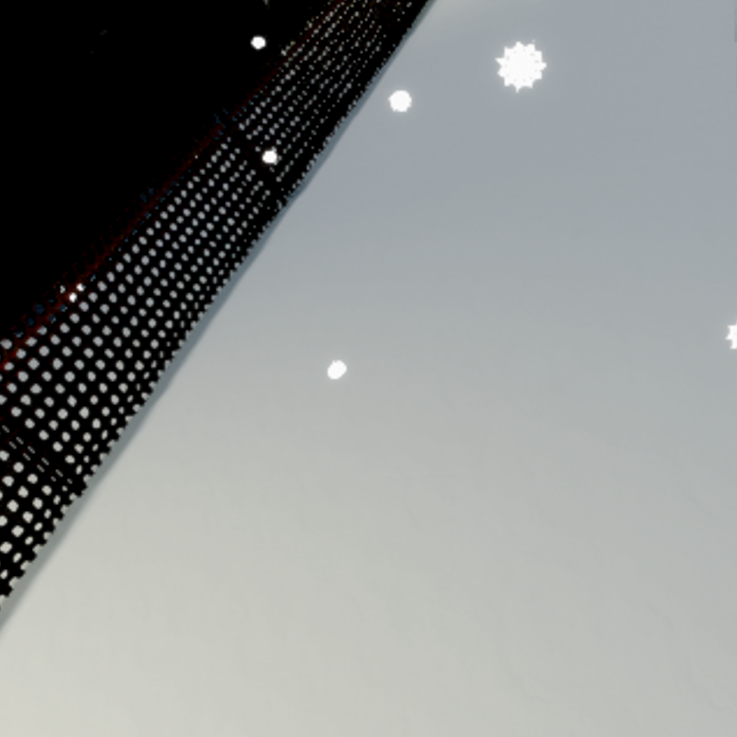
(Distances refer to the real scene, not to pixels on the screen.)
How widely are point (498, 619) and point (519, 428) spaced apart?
2.91 feet

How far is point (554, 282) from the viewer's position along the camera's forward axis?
13.4 ft

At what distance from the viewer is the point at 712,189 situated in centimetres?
389

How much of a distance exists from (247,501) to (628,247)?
2471 mm

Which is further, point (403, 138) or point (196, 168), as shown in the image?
point (403, 138)

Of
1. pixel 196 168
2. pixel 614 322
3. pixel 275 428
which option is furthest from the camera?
pixel 196 168

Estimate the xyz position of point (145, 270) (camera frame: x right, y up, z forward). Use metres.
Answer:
(-1.57, 0.75, 5.63)

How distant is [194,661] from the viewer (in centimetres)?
369

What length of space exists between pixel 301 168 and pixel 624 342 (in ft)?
14.7

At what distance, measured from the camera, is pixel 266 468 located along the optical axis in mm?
4337

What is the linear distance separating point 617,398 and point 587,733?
135 centimetres

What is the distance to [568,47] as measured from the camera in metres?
6.22

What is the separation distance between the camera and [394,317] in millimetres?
4716

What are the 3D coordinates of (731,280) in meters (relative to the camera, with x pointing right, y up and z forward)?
(1.77, 0.42, 3.38)

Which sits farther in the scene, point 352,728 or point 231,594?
point 231,594

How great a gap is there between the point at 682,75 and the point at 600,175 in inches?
47.2

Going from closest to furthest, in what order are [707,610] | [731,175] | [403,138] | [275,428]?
[707,610]
[731,175]
[275,428]
[403,138]

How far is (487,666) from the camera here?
2.85 meters

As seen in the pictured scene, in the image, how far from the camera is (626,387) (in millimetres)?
3316

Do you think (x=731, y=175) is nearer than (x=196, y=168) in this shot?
Yes

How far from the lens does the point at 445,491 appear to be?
11.6 feet

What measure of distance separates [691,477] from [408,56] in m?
6.86

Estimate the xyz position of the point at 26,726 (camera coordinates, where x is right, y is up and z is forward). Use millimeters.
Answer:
(-1496, -1565, 3991)
